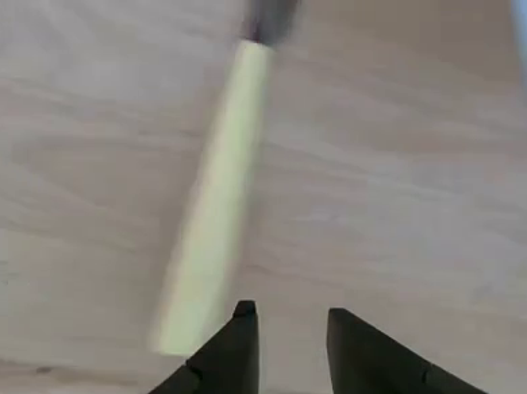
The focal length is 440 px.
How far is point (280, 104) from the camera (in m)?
0.15
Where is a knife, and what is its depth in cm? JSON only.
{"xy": [207, 217], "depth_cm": 15.7}
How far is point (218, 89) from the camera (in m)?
0.15
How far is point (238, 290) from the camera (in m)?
0.17
